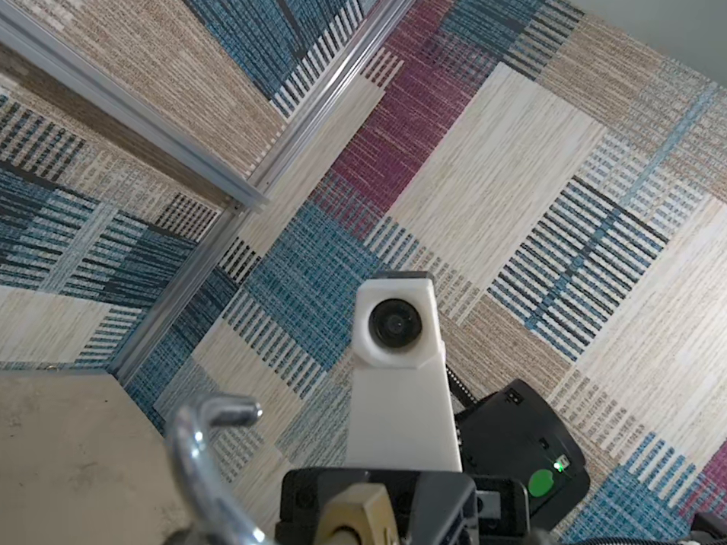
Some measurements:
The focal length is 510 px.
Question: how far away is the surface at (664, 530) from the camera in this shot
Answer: 27.2 inches, roughly.

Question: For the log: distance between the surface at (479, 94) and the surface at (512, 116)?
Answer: 2.6 inches or so.

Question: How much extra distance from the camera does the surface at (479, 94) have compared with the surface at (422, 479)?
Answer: Estimated 25.3 inches.

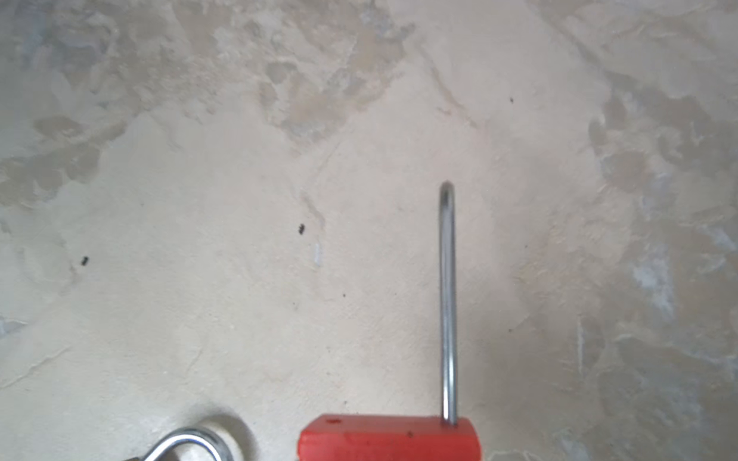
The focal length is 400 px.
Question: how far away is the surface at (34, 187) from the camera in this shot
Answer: 8.4 inches, roughly.

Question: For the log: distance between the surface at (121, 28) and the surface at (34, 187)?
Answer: 3.5 inches or so.

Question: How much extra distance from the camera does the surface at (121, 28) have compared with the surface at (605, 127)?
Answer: Estimated 2.2 inches.

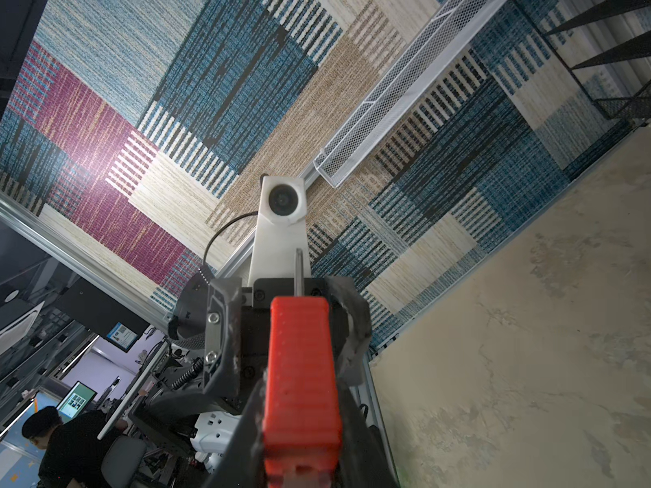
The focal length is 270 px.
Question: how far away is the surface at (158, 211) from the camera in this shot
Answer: 23.3 inches, roughly.

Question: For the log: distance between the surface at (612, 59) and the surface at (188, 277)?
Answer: 32.8 inches or so.

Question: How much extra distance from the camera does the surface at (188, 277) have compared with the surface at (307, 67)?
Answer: Estimated 5.4 inches.

